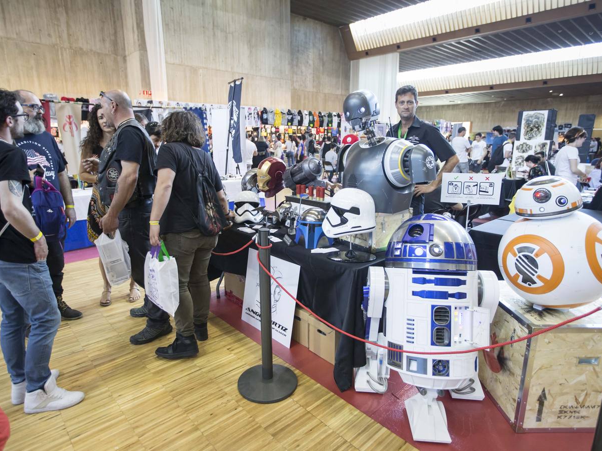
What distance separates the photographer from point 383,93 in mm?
12821

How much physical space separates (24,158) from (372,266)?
5.88ft

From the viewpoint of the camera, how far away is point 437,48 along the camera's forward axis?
1265 centimetres

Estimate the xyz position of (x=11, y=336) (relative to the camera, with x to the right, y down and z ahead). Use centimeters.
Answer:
(-160, 61, 194)

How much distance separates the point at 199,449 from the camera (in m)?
1.78

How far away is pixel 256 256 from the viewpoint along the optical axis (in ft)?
9.17

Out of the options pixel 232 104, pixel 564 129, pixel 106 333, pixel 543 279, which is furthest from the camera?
pixel 564 129

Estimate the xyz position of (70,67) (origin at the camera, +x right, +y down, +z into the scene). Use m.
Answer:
(-5.11, -3.51, 7.83)

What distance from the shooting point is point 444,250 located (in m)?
1.65

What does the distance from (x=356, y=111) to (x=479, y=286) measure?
1.36m

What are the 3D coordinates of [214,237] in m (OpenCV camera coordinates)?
(-0.61, 0.09, 2.52)

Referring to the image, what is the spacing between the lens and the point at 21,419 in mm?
1967

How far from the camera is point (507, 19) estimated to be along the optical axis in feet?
29.3

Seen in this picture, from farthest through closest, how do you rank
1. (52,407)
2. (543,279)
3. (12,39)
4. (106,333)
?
(12,39) > (106,333) > (52,407) > (543,279)

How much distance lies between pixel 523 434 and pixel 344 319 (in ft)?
3.48

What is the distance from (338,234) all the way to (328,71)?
12397mm

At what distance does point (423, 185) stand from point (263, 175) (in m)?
1.33

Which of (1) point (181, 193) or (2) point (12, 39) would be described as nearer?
(1) point (181, 193)

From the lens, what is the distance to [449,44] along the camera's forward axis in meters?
12.1

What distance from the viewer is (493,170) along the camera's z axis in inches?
376

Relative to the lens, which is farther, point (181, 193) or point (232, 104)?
point (232, 104)

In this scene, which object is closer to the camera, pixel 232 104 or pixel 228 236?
pixel 228 236

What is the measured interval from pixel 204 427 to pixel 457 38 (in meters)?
11.4
